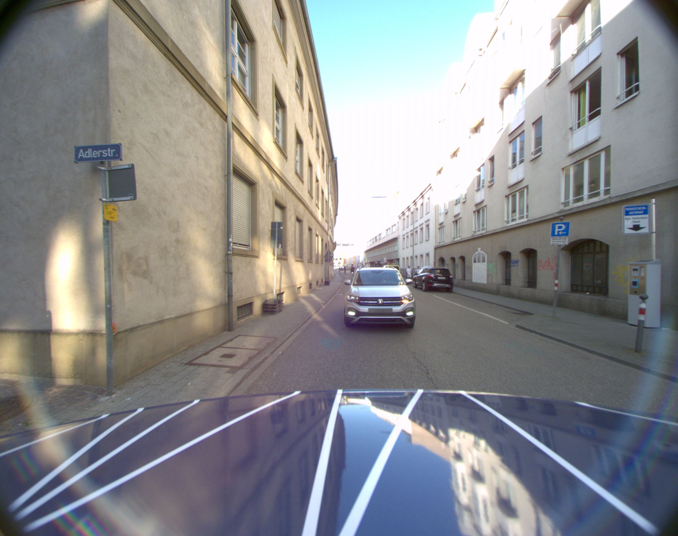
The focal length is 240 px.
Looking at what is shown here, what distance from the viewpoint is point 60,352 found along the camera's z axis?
297 centimetres

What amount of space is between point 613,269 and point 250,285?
10679 millimetres

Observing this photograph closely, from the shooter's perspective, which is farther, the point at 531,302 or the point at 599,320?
the point at 531,302

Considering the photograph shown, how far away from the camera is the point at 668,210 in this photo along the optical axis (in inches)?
227

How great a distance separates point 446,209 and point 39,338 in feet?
74.2

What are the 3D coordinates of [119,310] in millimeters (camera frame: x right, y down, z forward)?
(-2915, 525, 3139)

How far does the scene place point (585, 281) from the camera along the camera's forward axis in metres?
8.34

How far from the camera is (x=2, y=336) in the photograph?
312 centimetres

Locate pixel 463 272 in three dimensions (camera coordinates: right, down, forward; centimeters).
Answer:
(926, 13, 1787)

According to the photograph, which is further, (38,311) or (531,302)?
(531,302)

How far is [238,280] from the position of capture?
244 inches

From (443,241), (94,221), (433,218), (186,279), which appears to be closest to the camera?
(94,221)

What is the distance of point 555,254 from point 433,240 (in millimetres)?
14852

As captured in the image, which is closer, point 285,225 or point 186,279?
point 186,279

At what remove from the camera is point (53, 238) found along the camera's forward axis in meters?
2.99

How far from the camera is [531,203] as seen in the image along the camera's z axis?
408 inches

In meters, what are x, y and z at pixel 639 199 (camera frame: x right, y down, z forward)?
(7.78, -1.86, 6.20)

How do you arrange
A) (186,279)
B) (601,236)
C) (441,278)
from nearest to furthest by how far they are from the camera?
(186,279)
(601,236)
(441,278)

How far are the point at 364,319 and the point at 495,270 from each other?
11.2 meters

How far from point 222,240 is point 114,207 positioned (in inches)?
109

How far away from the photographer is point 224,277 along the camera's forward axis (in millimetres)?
5432

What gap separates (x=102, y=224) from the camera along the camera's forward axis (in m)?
2.82

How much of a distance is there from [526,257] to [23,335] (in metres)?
15.1
